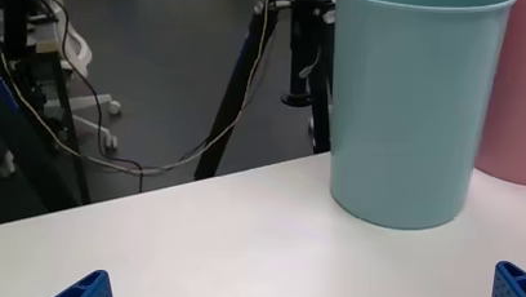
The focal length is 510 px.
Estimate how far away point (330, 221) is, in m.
0.512
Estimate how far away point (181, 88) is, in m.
2.967
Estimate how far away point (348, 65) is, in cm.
45.1
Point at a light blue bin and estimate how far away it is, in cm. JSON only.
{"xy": [413, 79], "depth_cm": 41.9}
